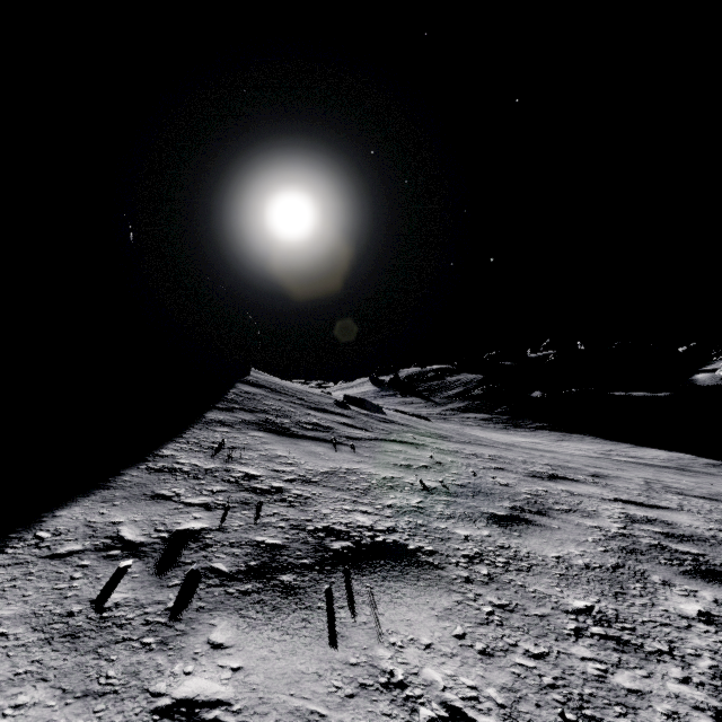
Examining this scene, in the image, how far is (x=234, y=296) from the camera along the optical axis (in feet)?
30.5

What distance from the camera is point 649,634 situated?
4.59 feet

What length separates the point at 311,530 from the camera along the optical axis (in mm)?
1908

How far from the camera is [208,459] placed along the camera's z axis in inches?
117

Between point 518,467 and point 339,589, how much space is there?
176 inches

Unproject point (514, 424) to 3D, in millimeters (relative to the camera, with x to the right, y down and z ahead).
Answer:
(14117, 5843, 33094)

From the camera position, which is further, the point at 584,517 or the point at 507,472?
the point at 507,472

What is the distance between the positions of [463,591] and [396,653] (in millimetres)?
536

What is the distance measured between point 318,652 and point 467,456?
15.4 feet

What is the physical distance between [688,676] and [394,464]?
2.83 metres

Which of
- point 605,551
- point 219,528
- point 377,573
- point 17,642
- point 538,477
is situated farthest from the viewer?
point 538,477

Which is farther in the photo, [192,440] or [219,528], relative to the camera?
[192,440]

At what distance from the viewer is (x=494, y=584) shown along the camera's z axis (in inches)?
64.1

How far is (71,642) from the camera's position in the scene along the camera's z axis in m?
0.97

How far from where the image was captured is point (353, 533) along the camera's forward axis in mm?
1961

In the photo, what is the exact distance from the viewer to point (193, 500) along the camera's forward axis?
2.08 metres

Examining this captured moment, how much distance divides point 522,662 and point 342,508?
1334mm

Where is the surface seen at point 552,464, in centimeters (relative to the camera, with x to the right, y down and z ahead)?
(343, 185, 648)

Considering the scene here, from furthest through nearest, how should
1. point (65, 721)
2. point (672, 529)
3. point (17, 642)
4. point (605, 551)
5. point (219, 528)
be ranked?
point (672, 529) > point (605, 551) > point (219, 528) > point (17, 642) > point (65, 721)

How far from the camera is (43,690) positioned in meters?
0.82

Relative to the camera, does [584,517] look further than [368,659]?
Yes

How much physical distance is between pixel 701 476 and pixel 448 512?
15.1 meters

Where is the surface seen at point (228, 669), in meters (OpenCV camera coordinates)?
(-0.35, 0.82, 0.96)
